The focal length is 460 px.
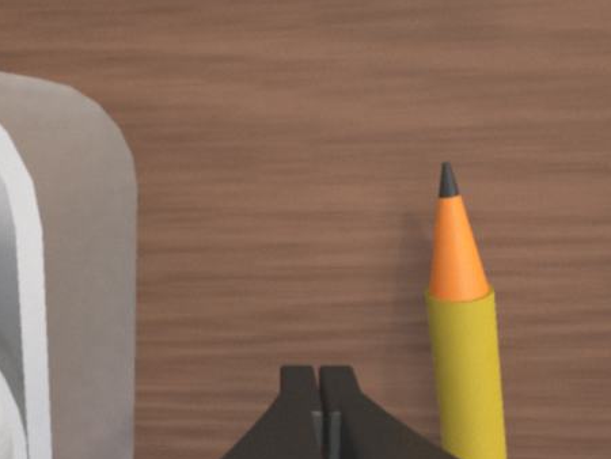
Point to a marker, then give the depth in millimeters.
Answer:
[465,341], 106 millimeters

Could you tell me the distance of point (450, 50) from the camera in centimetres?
10.6

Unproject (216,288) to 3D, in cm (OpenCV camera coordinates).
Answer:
(-2.3, 1.5, 11.6)

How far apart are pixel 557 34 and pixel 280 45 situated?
0.194 ft

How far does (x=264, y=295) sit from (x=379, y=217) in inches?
1.36

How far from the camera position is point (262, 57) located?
0.343 ft

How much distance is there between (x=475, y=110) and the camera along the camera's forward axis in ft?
0.359

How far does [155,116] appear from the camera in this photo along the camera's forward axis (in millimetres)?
106

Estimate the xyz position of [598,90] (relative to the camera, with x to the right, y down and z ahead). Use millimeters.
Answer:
(63, -30, 110)

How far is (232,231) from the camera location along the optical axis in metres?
0.113

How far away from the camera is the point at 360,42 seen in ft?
0.344

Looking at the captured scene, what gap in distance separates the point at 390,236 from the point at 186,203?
1.98 inches

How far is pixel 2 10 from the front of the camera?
0.325 ft

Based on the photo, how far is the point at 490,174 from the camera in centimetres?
11.3
